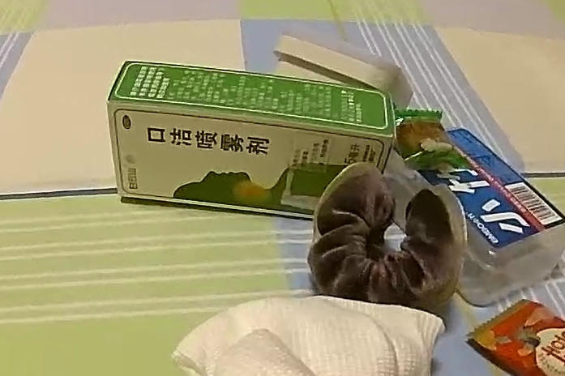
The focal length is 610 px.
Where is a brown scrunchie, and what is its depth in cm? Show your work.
Position in the image: (351, 264)
Endpoints: (314, 224), (463, 248)
Apparent span = sqrt((463 - 314)^2 + (248 - 224)^2) = 151 px
Real span ≈ 5.7 cm
Distance = focal length * real span / apparent span = 610 * 5.7 / 151 = 23.0 cm
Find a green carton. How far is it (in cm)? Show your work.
Position in the image: (234, 140)
Endpoints: (110, 126), (387, 156)
Apparent span = sqrt((387 - 110)^2 + (156 - 126)^2) = 279 px
Real span ≈ 11.2 cm
Distance = focal length * real span / apparent span = 610 * 11.2 / 279 = 24.5 cm
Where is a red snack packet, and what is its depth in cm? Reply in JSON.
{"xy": [536, 344], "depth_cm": 21.8}
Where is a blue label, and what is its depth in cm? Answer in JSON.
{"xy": [495, 194], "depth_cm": 24.9}
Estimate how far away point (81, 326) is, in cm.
21.6
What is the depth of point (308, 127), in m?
0.23
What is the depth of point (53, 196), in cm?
26.0
